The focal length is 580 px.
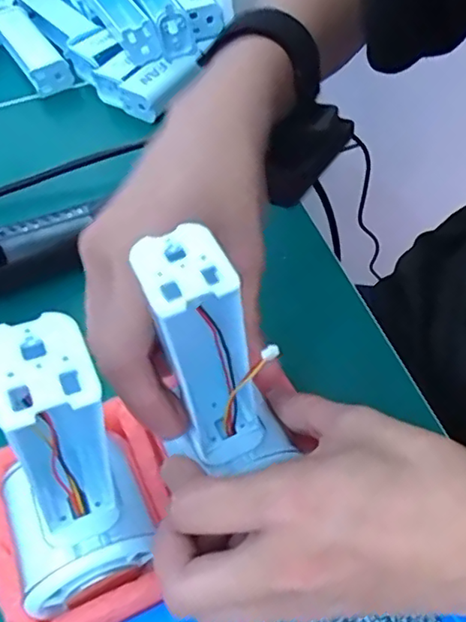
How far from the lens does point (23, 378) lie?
161 mm

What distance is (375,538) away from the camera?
18.6cm

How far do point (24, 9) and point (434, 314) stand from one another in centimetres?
47.3

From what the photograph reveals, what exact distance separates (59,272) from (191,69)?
205mm

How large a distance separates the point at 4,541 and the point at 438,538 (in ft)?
0.59

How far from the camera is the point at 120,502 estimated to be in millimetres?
236

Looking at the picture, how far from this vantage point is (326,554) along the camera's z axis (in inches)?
7.27

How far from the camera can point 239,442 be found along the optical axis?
0.24 metres

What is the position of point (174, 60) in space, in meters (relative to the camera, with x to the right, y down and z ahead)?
(-0.044, -0.202, 0.476)

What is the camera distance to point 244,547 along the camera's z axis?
196mm

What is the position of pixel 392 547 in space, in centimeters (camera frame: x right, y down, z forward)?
(5.3, 7.8, 18.6)

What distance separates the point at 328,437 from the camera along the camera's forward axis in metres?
0.22

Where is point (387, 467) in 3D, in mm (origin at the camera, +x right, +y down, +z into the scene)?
(54, 54, 195)

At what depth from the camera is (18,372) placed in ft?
0.53

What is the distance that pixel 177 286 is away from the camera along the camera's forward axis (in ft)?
0.56
